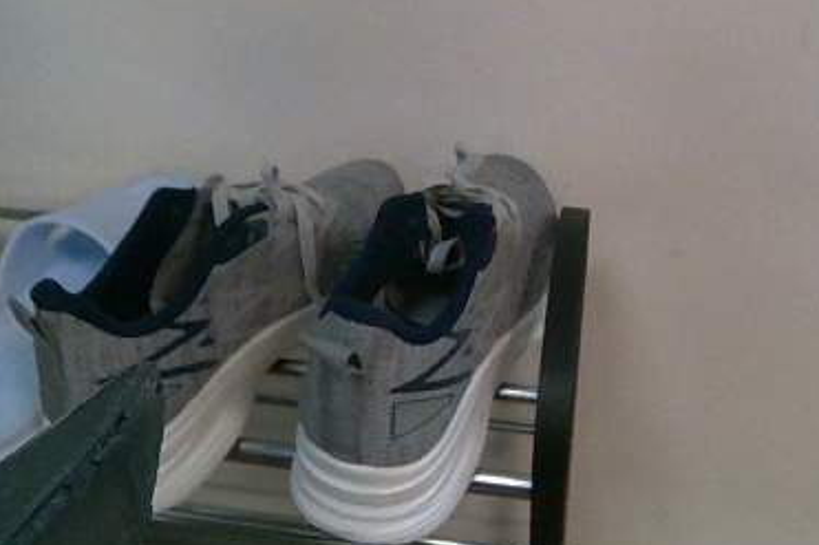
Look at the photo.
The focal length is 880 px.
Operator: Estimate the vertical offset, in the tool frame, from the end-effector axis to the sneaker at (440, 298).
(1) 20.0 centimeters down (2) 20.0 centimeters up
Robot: 1
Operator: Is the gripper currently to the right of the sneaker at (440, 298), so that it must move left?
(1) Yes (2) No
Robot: 1
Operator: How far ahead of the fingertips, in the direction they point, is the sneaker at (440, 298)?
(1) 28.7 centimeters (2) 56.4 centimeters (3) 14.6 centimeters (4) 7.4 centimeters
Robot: 1
